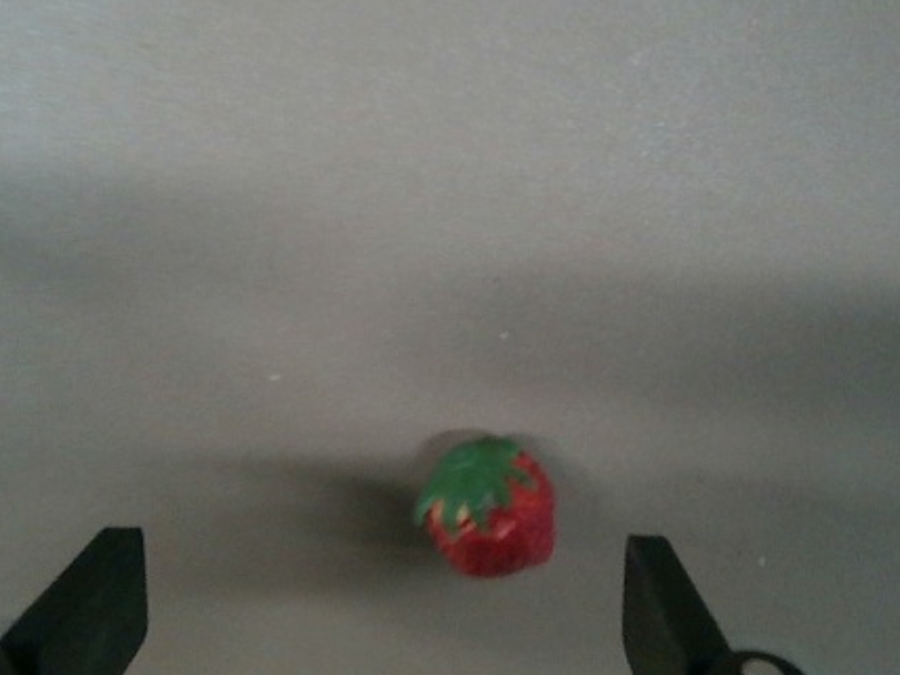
For the fingers to point straight at the bumpy red strawberry, how much horizontal and vertical travel is needed?
A) 21 mm right; 7 mm up
B) 21 mm left; 7 mm up
=> A
Is the bumpy red strawberry still farther away than 10 mm along the line the tool tip is pointing?
A) Yes
B) No
=> A
